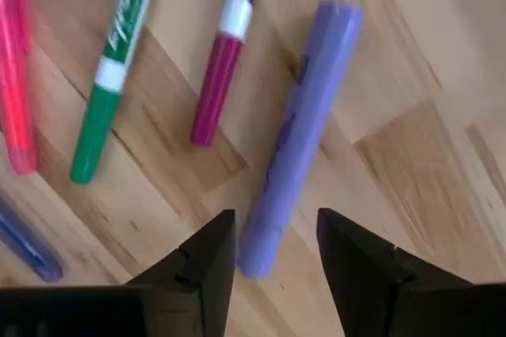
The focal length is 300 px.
The approach depth from the fingertips to the green marker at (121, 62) is about 3.6 cm.
In image space, the end effector points at the green marker after moving up.
Only counting the approach direction, the purple highlighter at (335, 32) is forward of the fingertip plane by 2.4 cm.
In the camera picture, the jaws need to travel toward the purple highlighter at (335, 32) by going up.
To line up with the green marker, the gripper must shift left.
